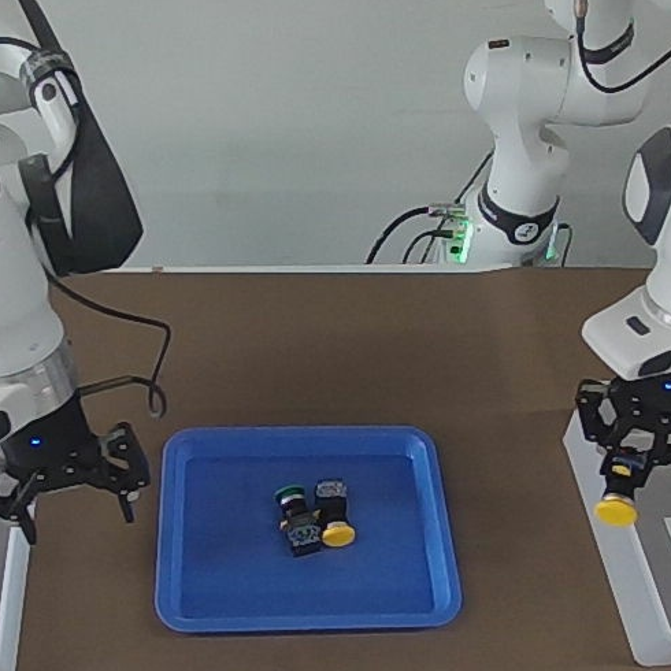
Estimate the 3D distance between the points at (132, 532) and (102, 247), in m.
0.415
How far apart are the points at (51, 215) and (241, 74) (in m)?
1.175
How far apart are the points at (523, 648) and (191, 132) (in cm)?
130.4
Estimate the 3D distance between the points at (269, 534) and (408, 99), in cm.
114.5
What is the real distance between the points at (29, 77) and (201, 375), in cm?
50.2
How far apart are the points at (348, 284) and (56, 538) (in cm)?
56.6
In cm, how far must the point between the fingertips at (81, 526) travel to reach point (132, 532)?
18.9
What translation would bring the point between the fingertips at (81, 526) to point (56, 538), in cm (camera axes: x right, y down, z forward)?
-6.9, 3.4, 18.0
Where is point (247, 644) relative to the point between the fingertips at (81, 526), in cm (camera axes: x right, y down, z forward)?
15.4, 13.9, 10.6
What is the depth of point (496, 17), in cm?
159.9
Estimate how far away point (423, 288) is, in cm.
123.6
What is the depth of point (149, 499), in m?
1.008
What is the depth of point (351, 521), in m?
0.982
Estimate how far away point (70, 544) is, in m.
0.974
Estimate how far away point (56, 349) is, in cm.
63.9
